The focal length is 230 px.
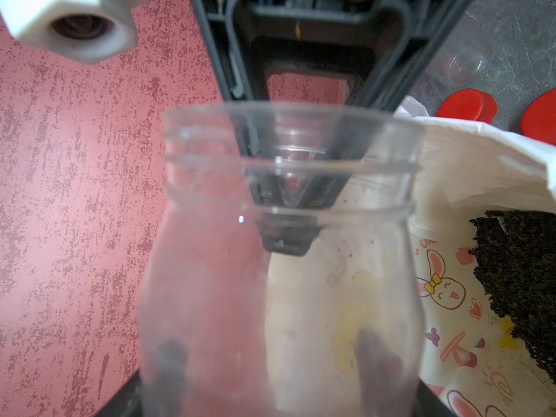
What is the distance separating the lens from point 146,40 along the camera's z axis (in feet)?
1.46

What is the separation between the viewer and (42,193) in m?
0.35

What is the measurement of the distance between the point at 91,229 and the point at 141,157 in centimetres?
14.1

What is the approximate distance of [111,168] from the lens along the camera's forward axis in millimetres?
396

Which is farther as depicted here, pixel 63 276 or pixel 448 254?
pixel 63 276

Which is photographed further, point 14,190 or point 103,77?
point 103,77

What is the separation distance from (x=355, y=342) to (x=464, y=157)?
0.15 meters

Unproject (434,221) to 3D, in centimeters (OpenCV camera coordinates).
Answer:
(19.3, 1.5, 29.7)

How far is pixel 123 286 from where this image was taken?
39.1 centimetres

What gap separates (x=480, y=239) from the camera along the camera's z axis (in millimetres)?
314

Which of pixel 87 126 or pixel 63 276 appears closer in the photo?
pixel 63 276

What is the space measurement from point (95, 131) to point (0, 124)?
115mm

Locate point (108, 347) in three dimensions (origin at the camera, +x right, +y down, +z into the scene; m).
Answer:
(-0.279, 0.214, 0.375)

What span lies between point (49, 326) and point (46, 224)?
145 millimetres

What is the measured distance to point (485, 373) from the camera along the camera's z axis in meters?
0.23

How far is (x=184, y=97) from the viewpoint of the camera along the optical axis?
0.47 m

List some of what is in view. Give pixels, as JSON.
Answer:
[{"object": "empty jar", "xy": [282, 252]}]

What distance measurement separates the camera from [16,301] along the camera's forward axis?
32.6 centimetres
